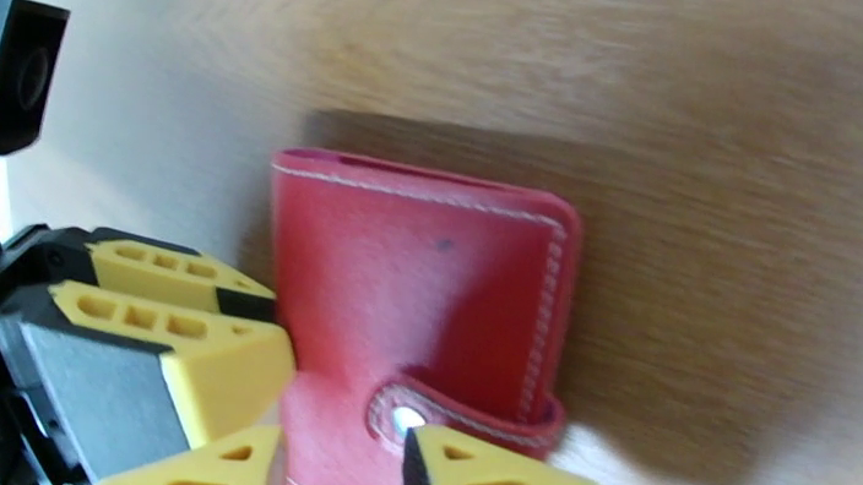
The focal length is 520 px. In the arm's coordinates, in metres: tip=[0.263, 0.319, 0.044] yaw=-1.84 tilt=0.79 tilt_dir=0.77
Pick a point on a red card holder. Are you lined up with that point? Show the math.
Red card holder: pixel (425, 283)
Where the gripper would land, going straight down: (423, 398)
Gap right in the picture ≈ -0.003 m
Gap up in the picture ≈ 0.025 m
Picture right, in the arm's axes = (cos(yaw), sin(yaw)) = (cos(-1.84), sin(-1.84)) = (-0.266, -0.964)
Picture up, in the arm's axes = (-sin(yaw), cos(yaw)) = (0.964, -0.266)
Move = gap right × picture right + gap up × picture up = -0.003 × (-0.266, -0.964) + 0.025 × (0.964, -0.266) = (0.025, -0.004) m
Target = tip + move = (0.263, 0.319) + (0.025, -0.004) = (0.288, 0.315) m
Length of the move = √(0.025² + (-0.004)²) = 0.025 m
Lined up (within 0.02 m)? 0.025 ≥ 0.02, so no
